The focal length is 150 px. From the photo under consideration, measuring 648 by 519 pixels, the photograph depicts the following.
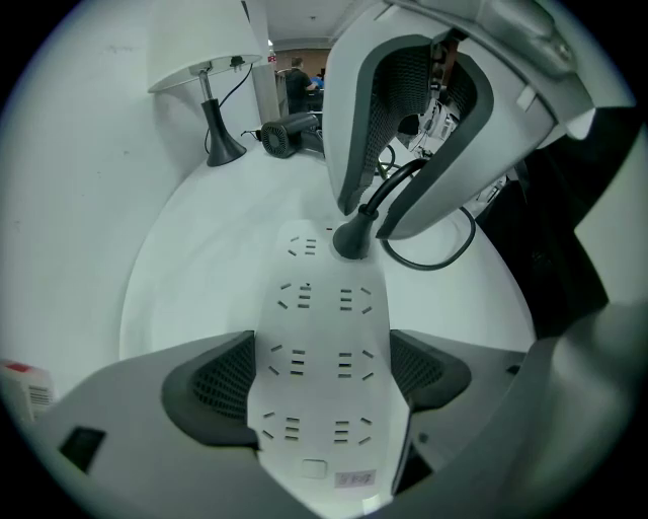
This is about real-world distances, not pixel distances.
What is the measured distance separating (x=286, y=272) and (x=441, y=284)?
159mm

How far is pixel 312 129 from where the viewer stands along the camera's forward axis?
0.246 m

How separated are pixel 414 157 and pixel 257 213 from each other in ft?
1.176

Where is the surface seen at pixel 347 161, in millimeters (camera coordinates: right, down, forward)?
(12, -49, 68)

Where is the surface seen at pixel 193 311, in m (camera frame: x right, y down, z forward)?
(-0.128, 0.051, 0.120)

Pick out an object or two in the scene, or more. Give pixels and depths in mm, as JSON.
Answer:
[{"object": "power strip", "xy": [319, 304], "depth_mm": 96}, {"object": "plug", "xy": [351, 239], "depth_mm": 108}]

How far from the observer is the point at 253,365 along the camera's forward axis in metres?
0.074

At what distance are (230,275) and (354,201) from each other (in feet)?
0.444

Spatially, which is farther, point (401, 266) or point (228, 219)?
point (228, 219)

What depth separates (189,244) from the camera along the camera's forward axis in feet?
0.521

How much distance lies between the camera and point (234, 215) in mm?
182

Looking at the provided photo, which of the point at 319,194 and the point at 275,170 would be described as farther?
the point at 275,170

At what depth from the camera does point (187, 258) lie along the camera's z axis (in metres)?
0.149

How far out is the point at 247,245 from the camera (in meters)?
0.159

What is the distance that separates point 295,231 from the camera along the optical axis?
138 mm

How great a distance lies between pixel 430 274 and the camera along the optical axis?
0.480ft

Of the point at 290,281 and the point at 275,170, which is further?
the point at 275,170
